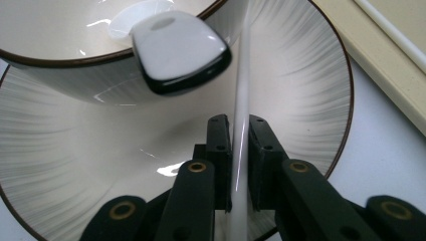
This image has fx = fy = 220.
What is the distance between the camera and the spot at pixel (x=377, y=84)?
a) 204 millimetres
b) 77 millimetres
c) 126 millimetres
c)
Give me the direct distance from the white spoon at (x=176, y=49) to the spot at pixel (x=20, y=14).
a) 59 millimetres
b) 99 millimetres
b)
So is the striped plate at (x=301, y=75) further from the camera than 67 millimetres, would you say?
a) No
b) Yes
b)
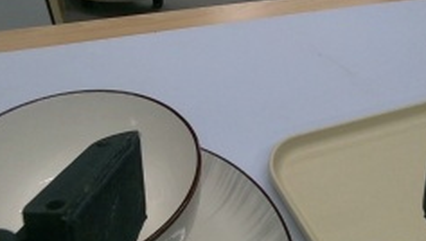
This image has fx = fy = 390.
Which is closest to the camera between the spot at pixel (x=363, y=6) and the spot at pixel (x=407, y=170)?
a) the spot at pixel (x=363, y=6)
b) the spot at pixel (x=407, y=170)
b)
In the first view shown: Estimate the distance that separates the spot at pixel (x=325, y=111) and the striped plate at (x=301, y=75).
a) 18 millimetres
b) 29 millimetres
b)
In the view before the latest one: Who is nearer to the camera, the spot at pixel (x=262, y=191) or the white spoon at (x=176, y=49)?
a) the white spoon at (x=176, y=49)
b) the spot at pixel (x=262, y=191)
a)
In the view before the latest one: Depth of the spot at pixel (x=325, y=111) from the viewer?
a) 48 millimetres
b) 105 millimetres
b)
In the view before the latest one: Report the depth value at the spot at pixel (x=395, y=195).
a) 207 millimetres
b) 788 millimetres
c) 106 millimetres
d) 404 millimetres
c)
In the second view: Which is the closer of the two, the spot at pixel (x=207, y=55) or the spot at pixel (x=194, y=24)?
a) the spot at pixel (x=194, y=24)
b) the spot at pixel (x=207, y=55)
b)
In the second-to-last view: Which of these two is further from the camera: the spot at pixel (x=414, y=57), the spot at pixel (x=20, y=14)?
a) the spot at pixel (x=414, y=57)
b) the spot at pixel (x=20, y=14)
a)
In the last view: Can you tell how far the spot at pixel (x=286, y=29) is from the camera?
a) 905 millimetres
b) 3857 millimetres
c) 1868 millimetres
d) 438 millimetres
d)
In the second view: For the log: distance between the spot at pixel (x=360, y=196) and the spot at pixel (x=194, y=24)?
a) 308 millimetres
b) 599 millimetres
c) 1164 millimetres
a)
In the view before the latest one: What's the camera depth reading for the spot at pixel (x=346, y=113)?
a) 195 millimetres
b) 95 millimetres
b)
